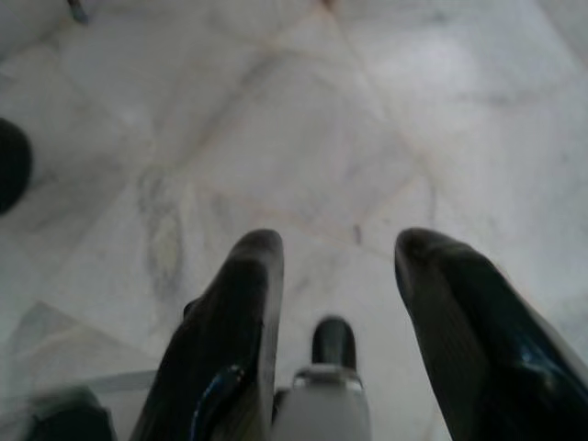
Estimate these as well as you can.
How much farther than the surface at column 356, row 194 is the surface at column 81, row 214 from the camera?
about 5.3 in
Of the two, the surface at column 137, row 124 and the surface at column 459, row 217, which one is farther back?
the surface at column 137, row 124
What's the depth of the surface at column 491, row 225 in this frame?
about 25.1 in
